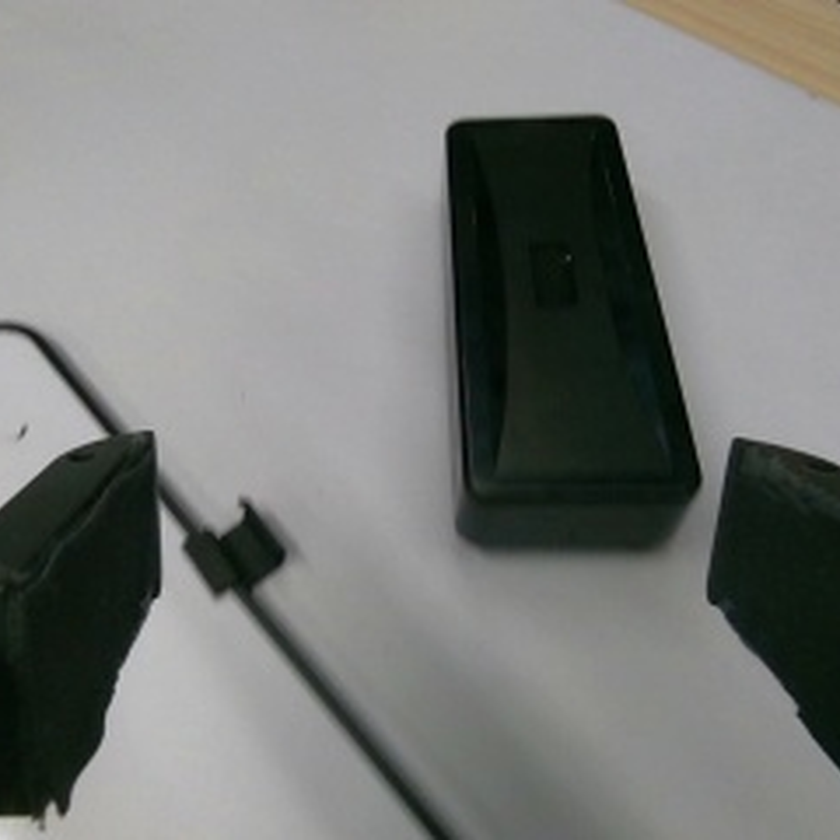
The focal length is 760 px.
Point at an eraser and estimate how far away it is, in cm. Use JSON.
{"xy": [565, 323], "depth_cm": 17.6}
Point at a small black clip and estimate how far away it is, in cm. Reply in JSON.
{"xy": [232, 554], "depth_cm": 17.7}
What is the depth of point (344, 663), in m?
0.164
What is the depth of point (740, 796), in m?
0.144
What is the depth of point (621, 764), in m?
0.149
